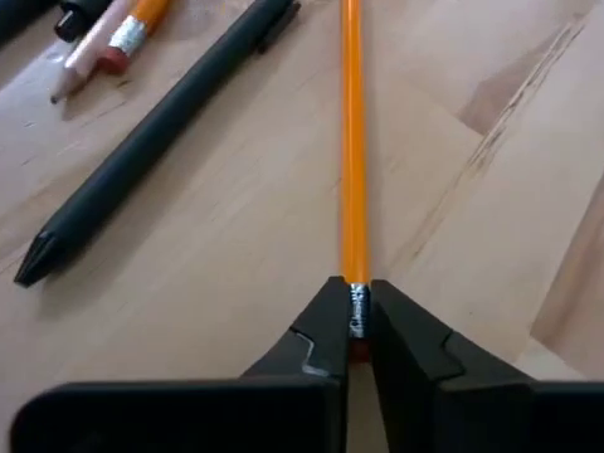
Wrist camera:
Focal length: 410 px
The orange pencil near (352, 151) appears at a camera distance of 12.4 centimeters.
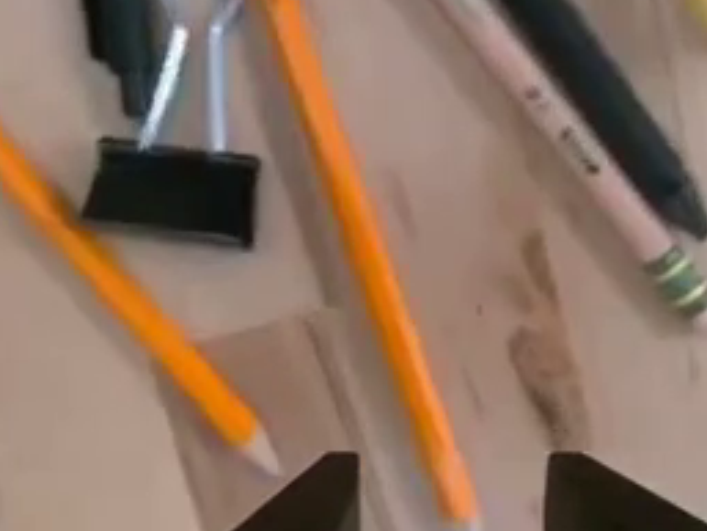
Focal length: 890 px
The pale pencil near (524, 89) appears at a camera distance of 17.7 centimeters.
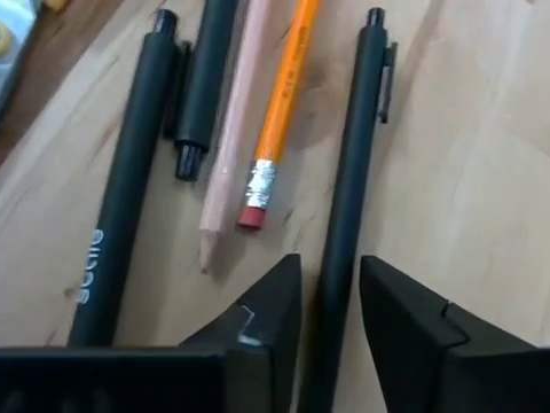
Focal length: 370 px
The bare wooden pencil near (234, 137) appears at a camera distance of 11.6 centimeters.
